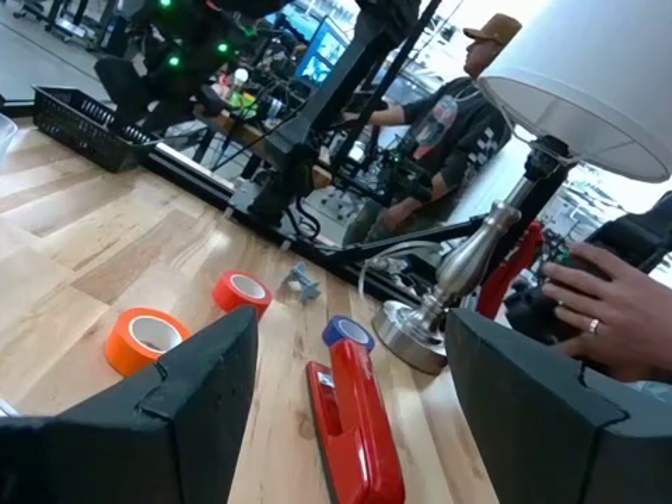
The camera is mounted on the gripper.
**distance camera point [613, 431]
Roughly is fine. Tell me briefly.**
2 inches, roughly.

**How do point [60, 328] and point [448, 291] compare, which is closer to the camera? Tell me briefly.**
Looks like point [60, 328].

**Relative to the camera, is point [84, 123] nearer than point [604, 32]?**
No.

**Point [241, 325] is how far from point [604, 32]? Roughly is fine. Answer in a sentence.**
It comes to 21 inches.

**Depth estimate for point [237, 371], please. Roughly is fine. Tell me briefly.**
3 inches, roughly.

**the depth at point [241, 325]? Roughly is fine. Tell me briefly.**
About 4 inches from the camera.

